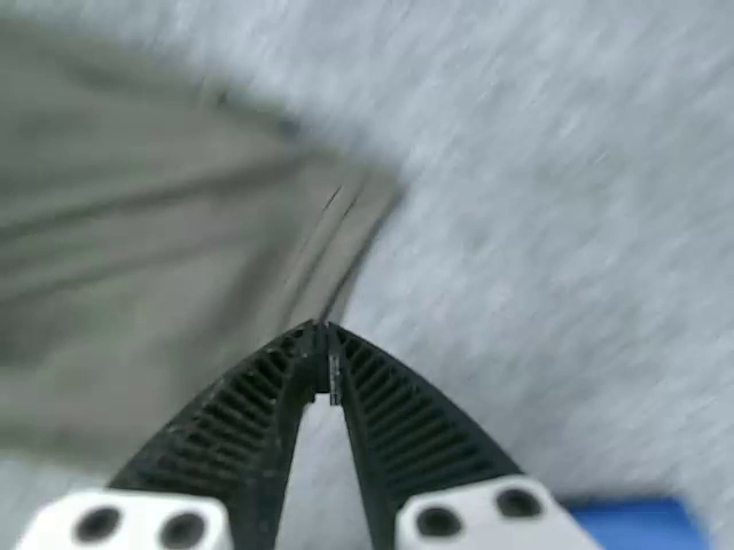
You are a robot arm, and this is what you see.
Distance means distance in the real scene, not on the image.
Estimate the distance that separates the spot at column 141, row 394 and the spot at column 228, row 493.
14.4 centimeters
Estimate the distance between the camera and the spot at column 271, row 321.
20.0 centimeters
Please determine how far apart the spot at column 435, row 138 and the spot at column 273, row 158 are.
5.6 centimeters
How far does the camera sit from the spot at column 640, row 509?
23.5 centimeters
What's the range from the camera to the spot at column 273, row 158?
17.9 centimeters
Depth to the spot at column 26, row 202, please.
18.0 centimeters
